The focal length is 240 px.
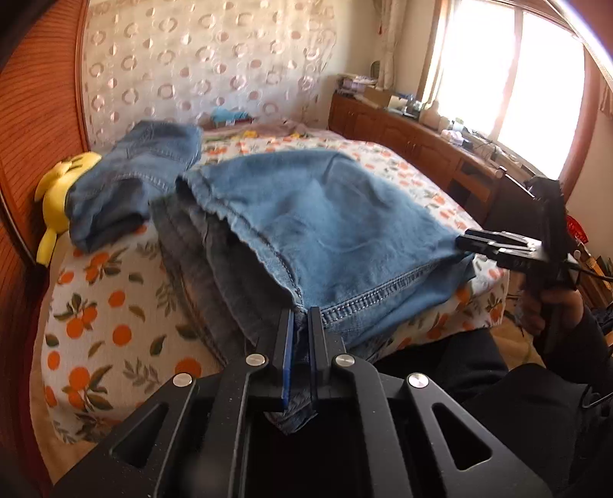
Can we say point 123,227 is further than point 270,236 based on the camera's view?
Yes

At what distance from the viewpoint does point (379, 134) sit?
5.339 feet

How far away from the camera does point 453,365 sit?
8.61 inches

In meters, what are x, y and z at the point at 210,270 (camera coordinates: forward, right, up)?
(0.171, -0.069, -0.009)

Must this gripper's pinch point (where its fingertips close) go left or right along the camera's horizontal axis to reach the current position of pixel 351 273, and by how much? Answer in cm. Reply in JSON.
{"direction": "right", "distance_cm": 3.7}

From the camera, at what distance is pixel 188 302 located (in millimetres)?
164

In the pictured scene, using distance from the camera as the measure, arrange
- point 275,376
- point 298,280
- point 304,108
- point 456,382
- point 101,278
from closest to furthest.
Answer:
1. point 275,376
2. point 298,280
3. point 101,278
4. point 456,382
5. point 304,108

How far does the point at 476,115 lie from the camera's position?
1.18 m

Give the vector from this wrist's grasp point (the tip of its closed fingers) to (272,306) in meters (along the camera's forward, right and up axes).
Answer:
(0.007, -0.016, 0.007)

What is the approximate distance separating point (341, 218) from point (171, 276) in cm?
16.8

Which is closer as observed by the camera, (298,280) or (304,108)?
(298,280)

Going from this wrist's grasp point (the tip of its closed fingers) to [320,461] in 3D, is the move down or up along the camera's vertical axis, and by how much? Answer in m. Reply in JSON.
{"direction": "down", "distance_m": 0.112}

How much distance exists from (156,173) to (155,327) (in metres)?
0.18

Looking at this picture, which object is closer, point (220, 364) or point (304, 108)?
point (220, 364)

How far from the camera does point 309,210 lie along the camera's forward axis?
0.21m

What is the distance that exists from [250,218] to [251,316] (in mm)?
75

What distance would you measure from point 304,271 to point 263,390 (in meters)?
0.10

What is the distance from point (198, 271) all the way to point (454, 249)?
0.26 metres

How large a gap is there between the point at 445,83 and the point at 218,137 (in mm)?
1868

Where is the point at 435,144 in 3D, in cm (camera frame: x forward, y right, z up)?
(123.9, 87.8, 74.5)

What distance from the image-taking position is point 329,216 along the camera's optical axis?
0.22 m

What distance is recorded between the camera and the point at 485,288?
25.5cm

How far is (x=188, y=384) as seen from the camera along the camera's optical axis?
2.41 inches

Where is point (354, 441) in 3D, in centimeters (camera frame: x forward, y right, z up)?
(4.6, 1.4, -4.7)

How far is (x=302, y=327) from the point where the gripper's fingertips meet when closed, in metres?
0.01

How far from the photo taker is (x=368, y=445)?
0.136ft

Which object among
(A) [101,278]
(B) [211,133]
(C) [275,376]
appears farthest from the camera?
(B) [211,133]
